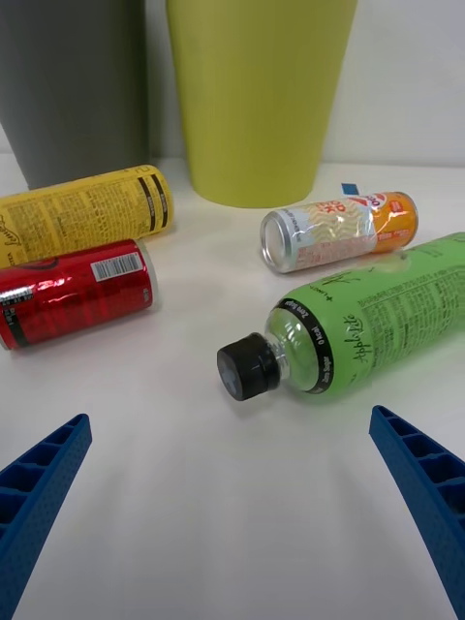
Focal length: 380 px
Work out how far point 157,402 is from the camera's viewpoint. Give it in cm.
Estimated at 22.5 cm.

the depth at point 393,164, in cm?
About 56.6 cm.

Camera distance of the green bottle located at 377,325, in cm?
The depth is 20.0 cm.

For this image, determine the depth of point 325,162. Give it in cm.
Its depth is about 57.0 cm.

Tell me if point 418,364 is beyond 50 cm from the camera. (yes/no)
No

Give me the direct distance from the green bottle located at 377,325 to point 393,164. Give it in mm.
I get 463 mm.

